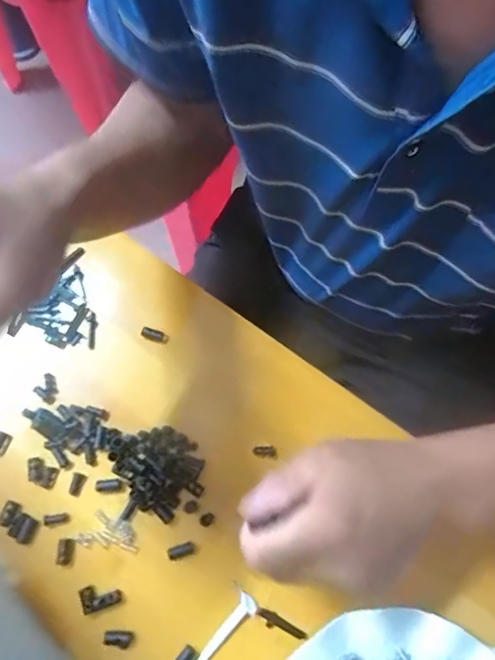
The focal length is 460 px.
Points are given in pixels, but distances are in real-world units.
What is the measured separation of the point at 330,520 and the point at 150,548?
0.166 meters

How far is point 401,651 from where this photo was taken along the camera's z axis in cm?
31.4

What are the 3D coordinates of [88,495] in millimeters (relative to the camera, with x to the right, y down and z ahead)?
(-125, 130, 365)

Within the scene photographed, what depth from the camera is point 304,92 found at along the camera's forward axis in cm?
25.5

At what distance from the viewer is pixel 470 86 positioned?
0.194 meters

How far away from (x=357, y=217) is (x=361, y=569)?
0.210m

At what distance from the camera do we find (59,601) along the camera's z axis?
13.40 inches

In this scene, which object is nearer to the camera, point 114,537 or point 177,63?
point 177,63

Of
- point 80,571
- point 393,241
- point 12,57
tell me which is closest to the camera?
point 393,241

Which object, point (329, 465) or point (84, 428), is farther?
point (84, 428)

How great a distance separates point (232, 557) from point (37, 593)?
0.479 ft

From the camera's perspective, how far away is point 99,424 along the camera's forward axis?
1.247 feet

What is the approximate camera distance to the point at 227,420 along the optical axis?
1.302 feet

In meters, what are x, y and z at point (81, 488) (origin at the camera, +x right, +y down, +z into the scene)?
(-0.132, 0.125, 0.368)

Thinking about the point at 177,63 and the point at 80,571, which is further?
the point at 80,571

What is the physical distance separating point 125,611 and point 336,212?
321 millimetres

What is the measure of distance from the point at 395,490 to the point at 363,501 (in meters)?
0.021

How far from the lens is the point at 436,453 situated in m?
0.287

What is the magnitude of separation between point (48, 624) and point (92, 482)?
0.099 m

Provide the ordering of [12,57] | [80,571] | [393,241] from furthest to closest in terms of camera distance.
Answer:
[12,57] > [80,571] > [393,241]

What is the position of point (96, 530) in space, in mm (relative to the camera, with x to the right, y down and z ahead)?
(-116, 154, 356)

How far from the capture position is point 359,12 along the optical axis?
0.212 metres

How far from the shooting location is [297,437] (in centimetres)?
38.7
